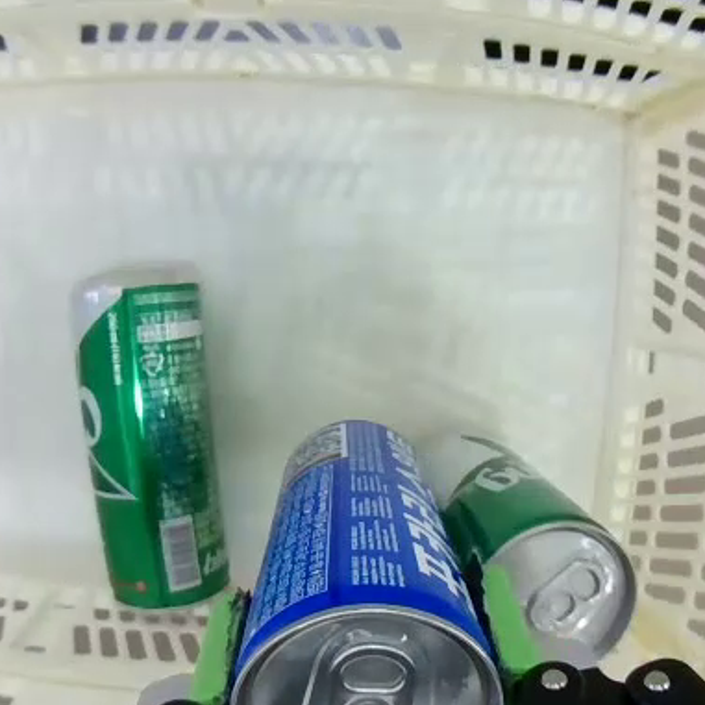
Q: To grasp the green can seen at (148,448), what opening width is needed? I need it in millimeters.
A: 48
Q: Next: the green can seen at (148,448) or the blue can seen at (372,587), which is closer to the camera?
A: blue can
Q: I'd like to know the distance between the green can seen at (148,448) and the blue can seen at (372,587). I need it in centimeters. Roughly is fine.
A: 16
